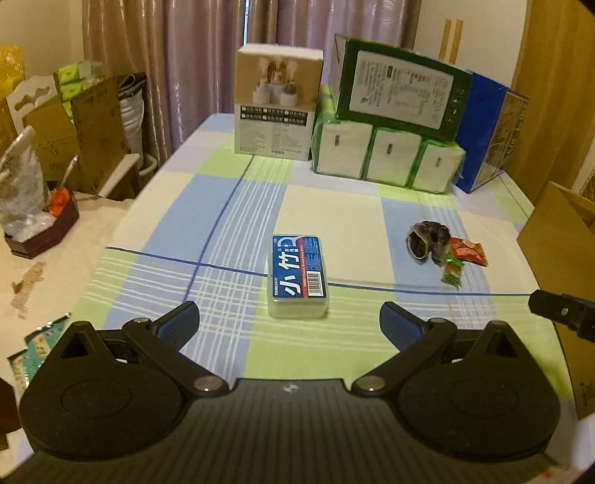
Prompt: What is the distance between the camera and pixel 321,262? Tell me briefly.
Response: 11 in or so.

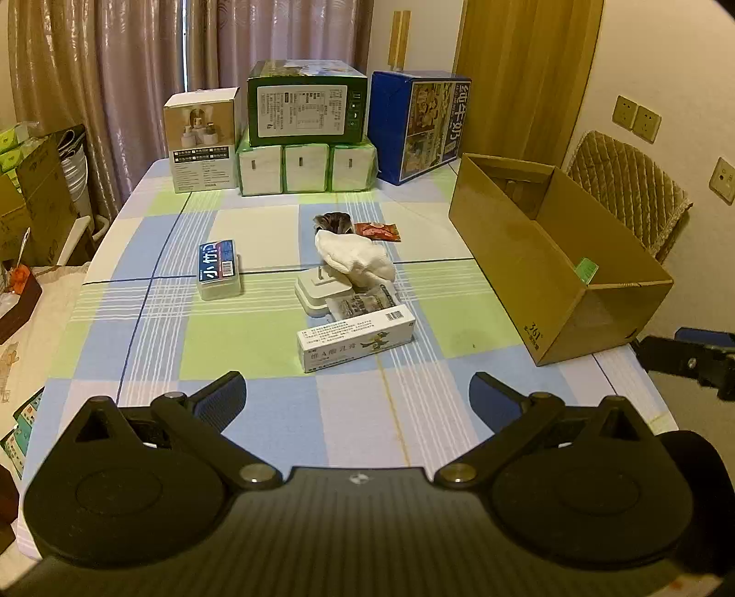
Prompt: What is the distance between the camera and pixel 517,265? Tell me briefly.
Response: 16 in or so.

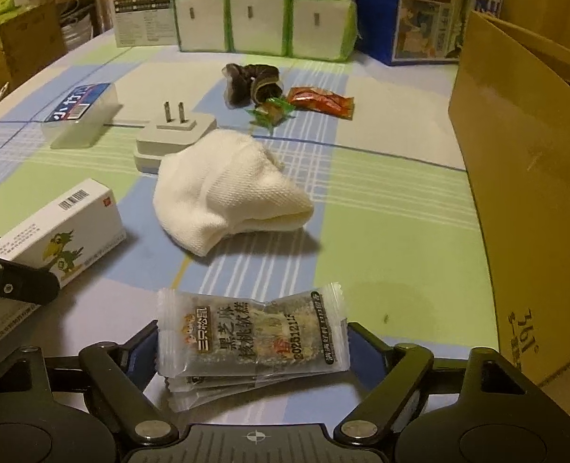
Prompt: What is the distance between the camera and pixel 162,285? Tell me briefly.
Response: 8 in or so.

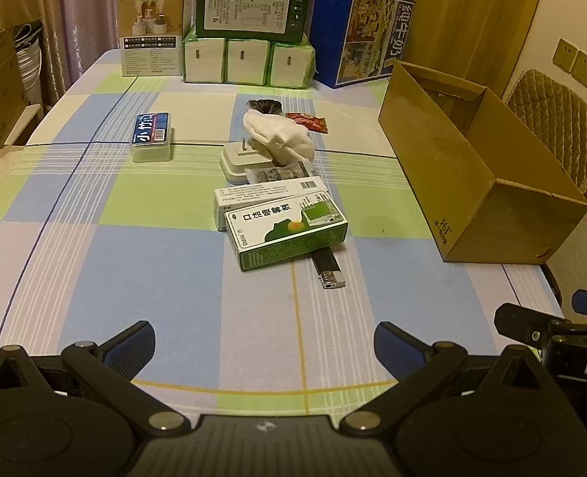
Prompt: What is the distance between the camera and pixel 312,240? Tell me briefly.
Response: 13 in or so.

